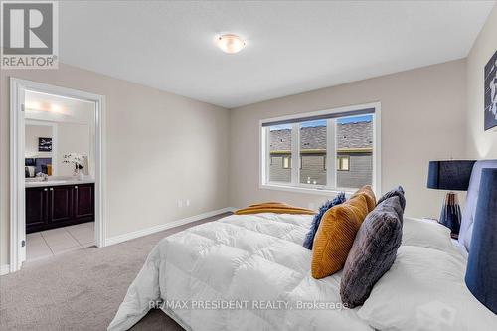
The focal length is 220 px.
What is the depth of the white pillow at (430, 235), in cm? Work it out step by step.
Endpoints: (402, 239), (457, 248)
Actual size ≈ 36.9 cm
Apparent size = √((457 − 402)² + (248 − 239)²) = 56 px
Distance = focal length × actual size ÷ apparent size = 220 × 36.9 ÷ 56 = 145.0 cm
